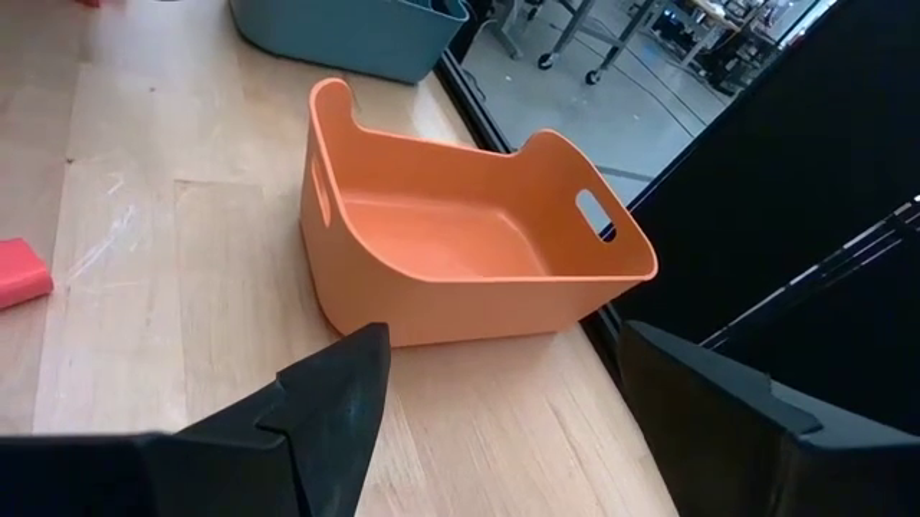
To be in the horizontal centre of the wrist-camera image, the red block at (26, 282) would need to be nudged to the right.
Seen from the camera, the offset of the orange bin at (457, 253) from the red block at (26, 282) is 167 millimetres to the right, 14 millimetres up and 145 millimetres forward.
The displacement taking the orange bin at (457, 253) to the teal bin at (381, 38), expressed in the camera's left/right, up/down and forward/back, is 67 millimetres to the left, 189 millimetres up and 79 millimetres forward.
